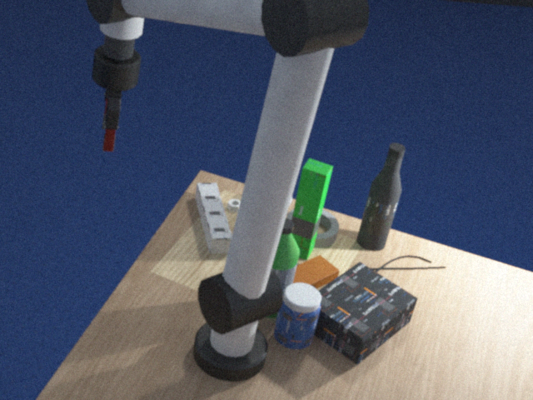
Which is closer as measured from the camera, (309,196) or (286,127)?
(286,127)

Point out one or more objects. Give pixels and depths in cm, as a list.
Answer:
- bottle (381, 202): 183.2 cm
- box (316, 272): 178.0 cm

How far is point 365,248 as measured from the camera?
74.83 inches

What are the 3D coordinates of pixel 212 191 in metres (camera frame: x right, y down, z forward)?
(-0.109, -0.018, 1.917)

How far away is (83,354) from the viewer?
1.54 metres

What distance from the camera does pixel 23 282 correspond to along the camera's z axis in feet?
9.33

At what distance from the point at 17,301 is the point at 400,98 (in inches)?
82.65

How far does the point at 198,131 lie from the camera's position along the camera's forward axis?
371.6cm

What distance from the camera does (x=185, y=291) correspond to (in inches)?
67.38

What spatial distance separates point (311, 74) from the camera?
1.22 metres

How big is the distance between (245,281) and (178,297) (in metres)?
0.28

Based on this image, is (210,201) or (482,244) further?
(482,244)

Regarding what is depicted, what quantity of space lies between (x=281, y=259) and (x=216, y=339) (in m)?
0.18

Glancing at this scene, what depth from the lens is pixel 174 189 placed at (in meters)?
3.37

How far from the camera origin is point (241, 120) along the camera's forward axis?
3.84 m

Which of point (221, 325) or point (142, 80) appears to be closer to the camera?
point (221, 325)

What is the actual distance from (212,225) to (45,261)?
4.169ft

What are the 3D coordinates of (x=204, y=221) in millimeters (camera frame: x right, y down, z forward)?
(-123, 42, 1859)
